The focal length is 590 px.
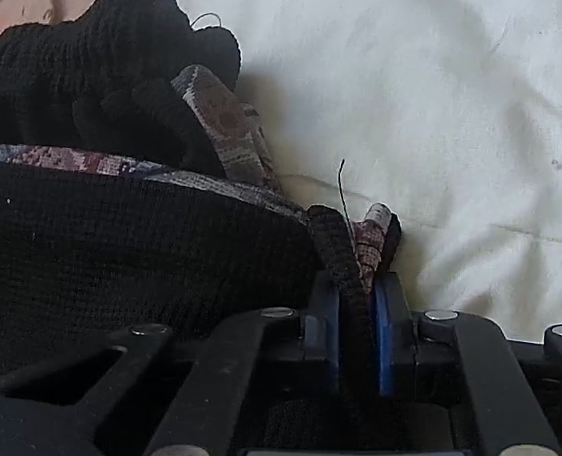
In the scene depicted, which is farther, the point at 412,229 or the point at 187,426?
the point at 412,229

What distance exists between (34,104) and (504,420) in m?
0.168

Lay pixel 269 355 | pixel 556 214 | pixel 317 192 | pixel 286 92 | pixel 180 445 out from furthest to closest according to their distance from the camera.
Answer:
pixel 286 92
pixel 317 192
pixel 556 214
pixel 269 355
pixel 180 445

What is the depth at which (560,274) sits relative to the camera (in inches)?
5.36

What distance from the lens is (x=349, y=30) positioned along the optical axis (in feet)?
0.707

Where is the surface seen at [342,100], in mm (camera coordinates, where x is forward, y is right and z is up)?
(199, 20, 43)

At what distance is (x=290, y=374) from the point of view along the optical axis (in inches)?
3.60

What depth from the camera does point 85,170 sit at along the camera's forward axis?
0.148 meters

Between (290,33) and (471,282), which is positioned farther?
(290,33)

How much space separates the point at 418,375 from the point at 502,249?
0.069m

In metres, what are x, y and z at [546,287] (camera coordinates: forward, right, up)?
(0.136, 0.064, -0.016)

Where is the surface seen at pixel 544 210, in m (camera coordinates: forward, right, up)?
(0.147, 0.069, 0.003)

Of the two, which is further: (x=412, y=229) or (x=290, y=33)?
(x=290, y=33)

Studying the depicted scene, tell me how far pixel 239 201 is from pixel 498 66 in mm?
97

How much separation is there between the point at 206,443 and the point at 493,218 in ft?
0.375

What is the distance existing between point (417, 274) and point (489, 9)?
100 millimetres

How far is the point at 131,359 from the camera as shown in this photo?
83mm

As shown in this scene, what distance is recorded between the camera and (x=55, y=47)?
18.0 centimetres

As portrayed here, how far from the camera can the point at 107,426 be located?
0.068 m

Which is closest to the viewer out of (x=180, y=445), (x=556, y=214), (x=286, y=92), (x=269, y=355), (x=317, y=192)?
(x=180, y=445)

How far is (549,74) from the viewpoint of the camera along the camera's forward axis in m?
0.165

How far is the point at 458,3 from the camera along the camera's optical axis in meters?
0.196

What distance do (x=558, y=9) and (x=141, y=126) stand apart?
0.138 metres
